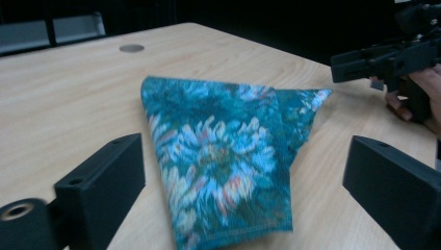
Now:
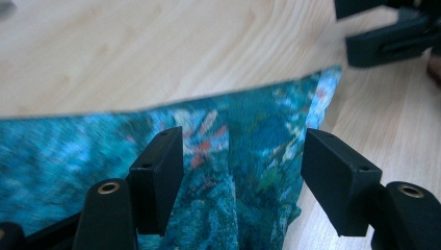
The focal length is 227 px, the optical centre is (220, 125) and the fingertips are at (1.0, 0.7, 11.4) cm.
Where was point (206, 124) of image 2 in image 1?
[264, 89]
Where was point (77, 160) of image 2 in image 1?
[203, 94]
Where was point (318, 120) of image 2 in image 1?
[318, 103]
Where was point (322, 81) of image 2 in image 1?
[321, 90]
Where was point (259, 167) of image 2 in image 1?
[288, 112]
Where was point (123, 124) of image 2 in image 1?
[224, 85]
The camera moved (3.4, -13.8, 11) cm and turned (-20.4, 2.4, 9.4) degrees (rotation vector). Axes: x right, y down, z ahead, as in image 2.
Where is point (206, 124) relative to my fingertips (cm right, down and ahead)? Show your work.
In image 1: (264, 89)
Lens distortion: small
With the camera's turn undone = (264, 89) rotated by (20.4, -2.4, -9.4) degrees = (245, -9)
Parallax in y = -9 - 124 = -133 px
Pixels from centre = -9 - 125 = -134 px
Depth = (focal length * move down - pixels from centre * move ahead) / parallax = (227 * (-13.8) - (-134) * 11) / (-133) = (-3132.6 - (-1474)) / (-133) = -1658.6 / (-133) = 12.5 cm
Right of the camera = (x - centre x) * depth / focal length = (206 - 220) * 12.5 / 227 = -0.8 cm
Down from the camera = (y - centre y) * depth / focal length = (124 - 125) * 12.5 / 227 = -0.1 cm
Offset = (right, down, depth) - fingertips = (-0.8, -0.1, 12.5) - (1.0, 0.7, 11.4) = (-1.8, -0.8, 1.1) cm
Between the fingers? maybe
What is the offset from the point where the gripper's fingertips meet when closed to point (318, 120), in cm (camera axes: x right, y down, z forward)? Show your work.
In image 1: (318, 103)
Lens distortion: small
With the camera's turn undone = (318, 103) rotated by (20.4, -2.4, -9.4) degrees = (305, -1)
Parallax in y = -1 - 120 = -121 px
Pixels from centre = -1 - 125 = -126 px
Depth = (focal length * move down - pixels from centre * move ahead) / parallax = (227 * (-13.8) - (-126) * 11) / (-121) = (-3132.6 - (-1386)) / (-121) = -1746.6 / (-121) = 14.4 cm
Right of the camera = (x - centre x) * depth / focal length = (318 - 220) * 14.4 / 227 = 6.2 cm
Down from the camera = (y - centre y) * depth / focal length = (120 - 125) * 14.4 / 227 = -0.3 cm
Offset = (right, down, depth) - fingertips = (6.2, -0.3, 14.4) - (1.0, 0.7, 11.4) = (5.2, -1.0, 3.0) cm
Between the fingers? no
